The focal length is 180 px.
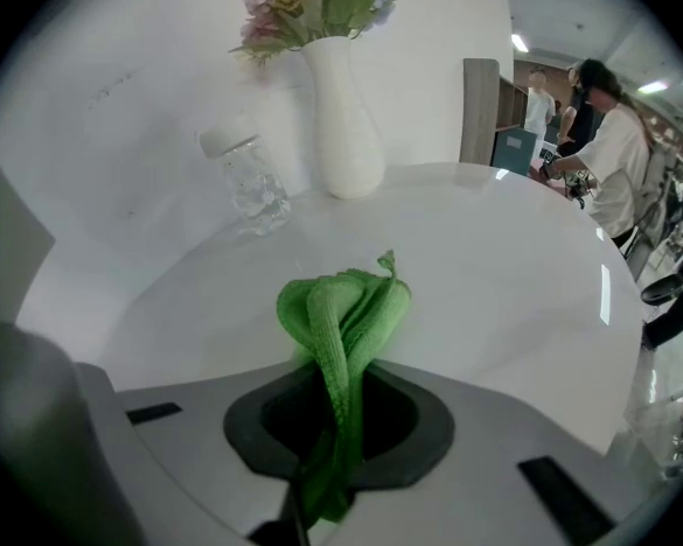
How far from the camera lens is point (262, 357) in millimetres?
131

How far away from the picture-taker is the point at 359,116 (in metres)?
0.17

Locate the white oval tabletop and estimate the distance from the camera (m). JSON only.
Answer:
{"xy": [501, 271], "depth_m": 0.128}

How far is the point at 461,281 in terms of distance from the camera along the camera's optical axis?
0.13 meters

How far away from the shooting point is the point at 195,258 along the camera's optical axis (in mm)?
255

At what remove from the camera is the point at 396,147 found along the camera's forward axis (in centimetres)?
41.2

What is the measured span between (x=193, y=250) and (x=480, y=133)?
988mm

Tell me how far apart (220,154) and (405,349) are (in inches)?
10.16

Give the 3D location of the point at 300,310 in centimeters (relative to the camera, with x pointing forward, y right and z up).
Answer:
(10.3, -2.4, -2.3)

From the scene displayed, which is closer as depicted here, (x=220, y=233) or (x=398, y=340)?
(x=398, y=340)

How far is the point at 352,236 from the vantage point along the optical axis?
0.20 meters

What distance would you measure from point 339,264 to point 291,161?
257mm

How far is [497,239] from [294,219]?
0.844 feet

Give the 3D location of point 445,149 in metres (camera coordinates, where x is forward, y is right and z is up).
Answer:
(0.534, 0.395, 0.472)

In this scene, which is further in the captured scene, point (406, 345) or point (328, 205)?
point (328, 205)

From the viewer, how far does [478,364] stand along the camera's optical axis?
3.67 inches

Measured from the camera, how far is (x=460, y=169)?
25.5 centimetres

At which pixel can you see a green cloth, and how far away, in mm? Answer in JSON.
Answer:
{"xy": [345, 314], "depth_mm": 98}

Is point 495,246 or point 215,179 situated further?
point 215,179
